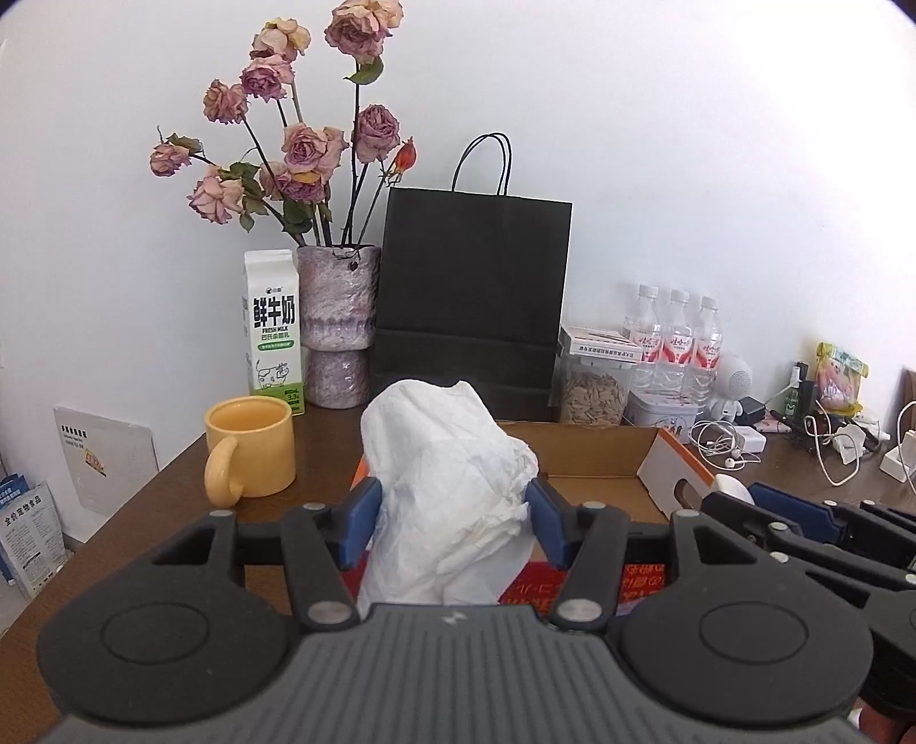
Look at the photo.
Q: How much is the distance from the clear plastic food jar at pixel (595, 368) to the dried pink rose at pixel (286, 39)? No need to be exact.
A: Around 61 cm.
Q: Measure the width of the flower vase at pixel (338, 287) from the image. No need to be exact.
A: Something like 11 cm.
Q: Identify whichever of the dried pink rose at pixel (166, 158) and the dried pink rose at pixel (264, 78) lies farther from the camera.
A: The farther one is the dried pink rose at pixel (166, 158).
